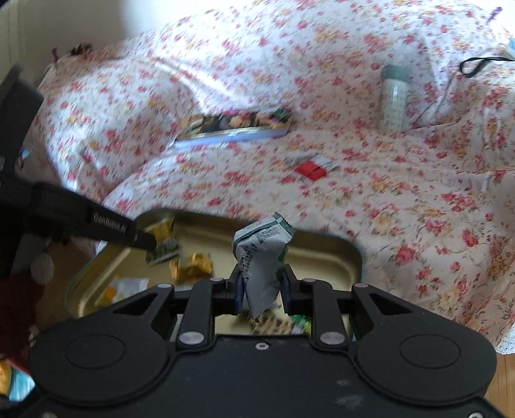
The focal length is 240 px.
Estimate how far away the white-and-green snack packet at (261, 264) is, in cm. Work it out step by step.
Actual size ≈ 2.4 cm
Endpoints: (236, 258), (283, 269)
Size in the image = √((283 − 236)² + (269 − 258)²) = 48 px
Distance = focal length × actual size / size in the image = 240 × 2.4 / 48 = 12.0 cm
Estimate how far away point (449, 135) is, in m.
0.35
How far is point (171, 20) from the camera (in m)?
0.55
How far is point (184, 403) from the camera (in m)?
0.03
